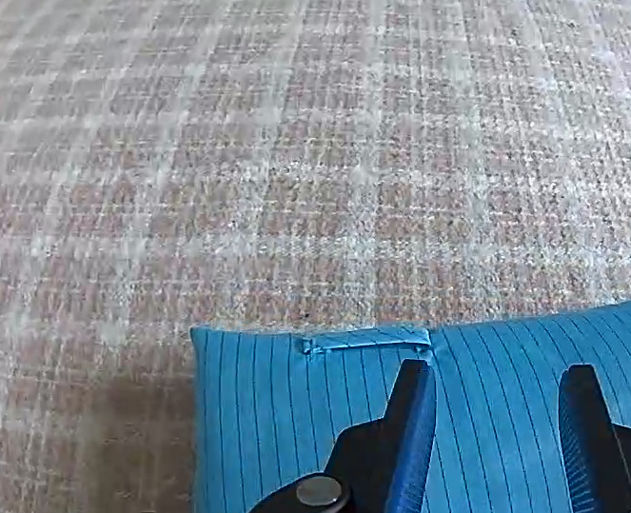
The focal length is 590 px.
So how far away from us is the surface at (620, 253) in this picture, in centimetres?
23.7 cm.
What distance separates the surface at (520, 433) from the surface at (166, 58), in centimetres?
27.8 cm.
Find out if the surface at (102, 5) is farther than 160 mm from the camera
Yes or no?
Yes.
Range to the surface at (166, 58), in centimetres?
32.7 cm.
